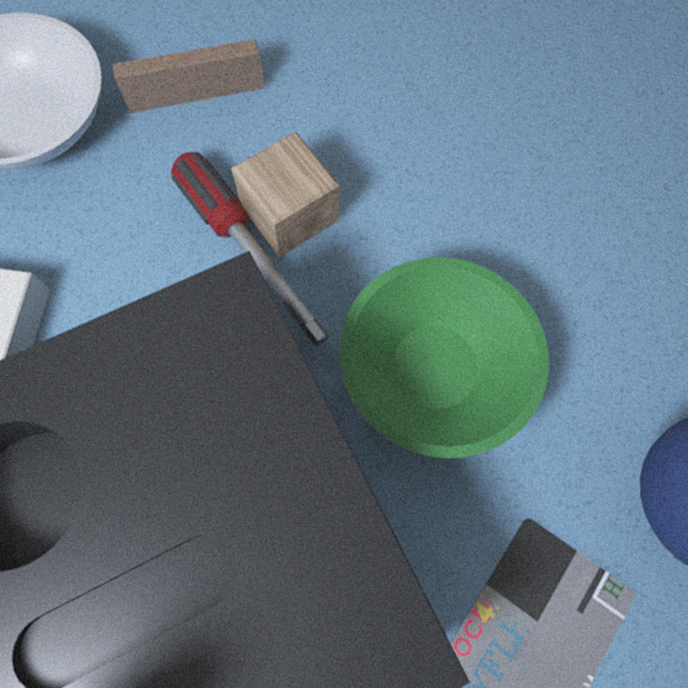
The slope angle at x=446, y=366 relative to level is 0 degrees.
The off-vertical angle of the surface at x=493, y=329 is 42 degrees.
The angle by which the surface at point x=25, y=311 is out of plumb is 2 degrees.
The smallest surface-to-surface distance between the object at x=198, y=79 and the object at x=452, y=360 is 136 millimetres.
